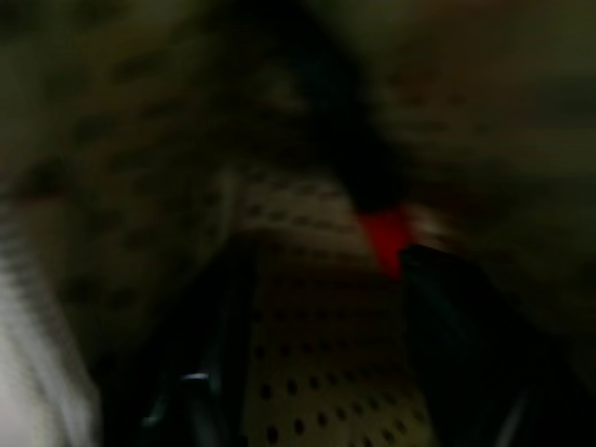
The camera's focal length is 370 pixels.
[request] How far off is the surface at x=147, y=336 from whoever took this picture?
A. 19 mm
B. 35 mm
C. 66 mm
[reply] C.
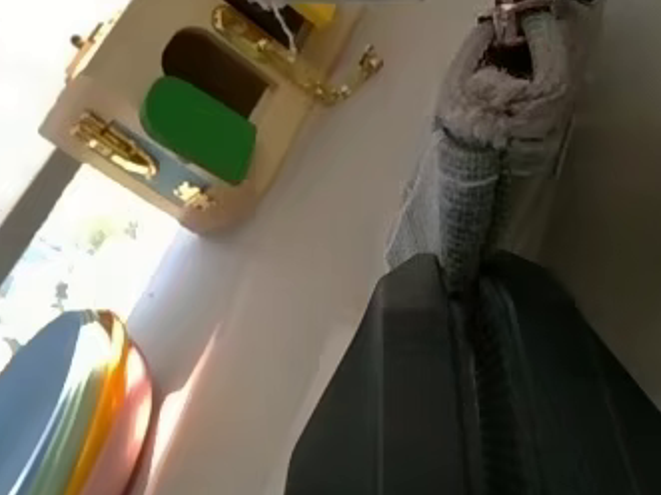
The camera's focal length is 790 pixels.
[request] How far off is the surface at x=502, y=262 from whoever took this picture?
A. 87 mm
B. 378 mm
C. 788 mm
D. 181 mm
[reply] A.
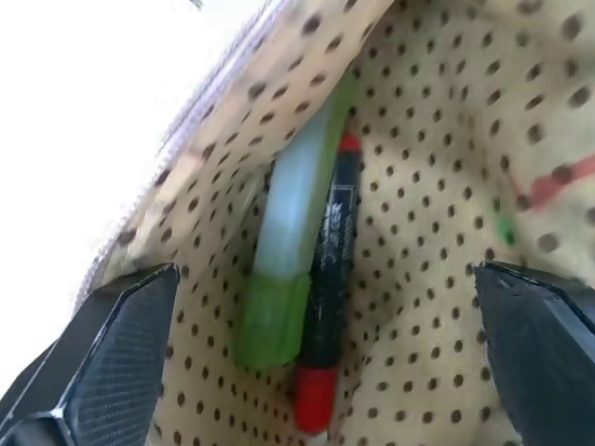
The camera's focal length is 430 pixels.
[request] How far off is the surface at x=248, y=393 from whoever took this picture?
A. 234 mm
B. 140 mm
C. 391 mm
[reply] B.
